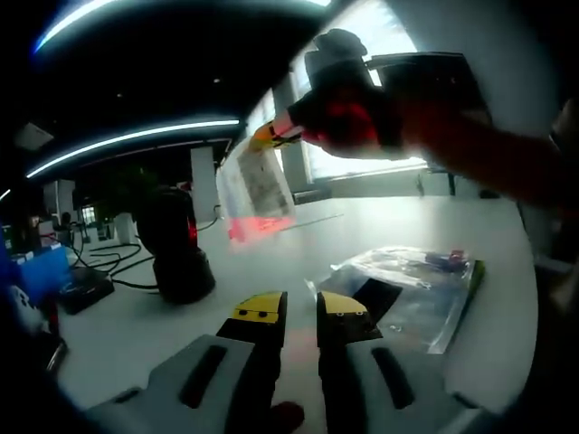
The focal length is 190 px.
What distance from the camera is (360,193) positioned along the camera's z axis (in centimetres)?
180.5

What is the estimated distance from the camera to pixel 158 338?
0.137 m

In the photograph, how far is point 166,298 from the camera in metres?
0.245

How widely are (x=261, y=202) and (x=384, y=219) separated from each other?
15.75 inches

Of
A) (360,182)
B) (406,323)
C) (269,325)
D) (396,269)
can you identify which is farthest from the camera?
(360,182)

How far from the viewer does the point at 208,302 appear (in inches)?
9.00

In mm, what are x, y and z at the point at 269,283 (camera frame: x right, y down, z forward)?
(-41, 106, 275)

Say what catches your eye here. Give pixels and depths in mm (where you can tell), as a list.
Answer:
- white table (380, 217)
- scanner (176, 244): 204 mm

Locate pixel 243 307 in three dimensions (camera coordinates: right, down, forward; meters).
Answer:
(-0.028, 0.051, 0.092)

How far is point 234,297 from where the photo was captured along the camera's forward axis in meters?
0.242

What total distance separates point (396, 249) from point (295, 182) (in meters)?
2.674

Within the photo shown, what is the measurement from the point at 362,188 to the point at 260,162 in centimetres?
167.7

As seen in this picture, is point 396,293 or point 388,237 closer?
point 396,293

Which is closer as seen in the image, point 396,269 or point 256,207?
point 396,269

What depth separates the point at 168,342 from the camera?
134mm

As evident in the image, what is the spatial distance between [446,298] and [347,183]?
1908 mm

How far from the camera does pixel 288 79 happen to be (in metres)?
2.366

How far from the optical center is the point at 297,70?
7.162 ft
